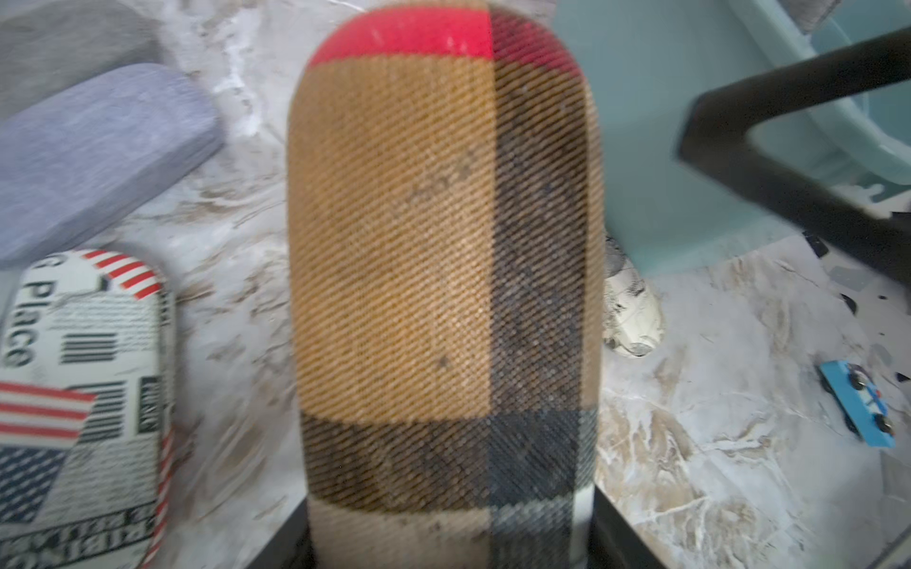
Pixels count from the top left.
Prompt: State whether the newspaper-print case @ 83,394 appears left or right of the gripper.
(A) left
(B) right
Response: A

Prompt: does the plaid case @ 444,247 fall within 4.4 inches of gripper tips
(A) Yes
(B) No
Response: A

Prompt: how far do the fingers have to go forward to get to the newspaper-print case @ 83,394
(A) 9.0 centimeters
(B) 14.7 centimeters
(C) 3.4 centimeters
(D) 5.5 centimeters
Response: D

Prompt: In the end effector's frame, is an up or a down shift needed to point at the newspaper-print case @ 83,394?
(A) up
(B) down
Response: B

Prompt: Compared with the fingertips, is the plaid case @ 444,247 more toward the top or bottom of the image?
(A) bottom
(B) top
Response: B

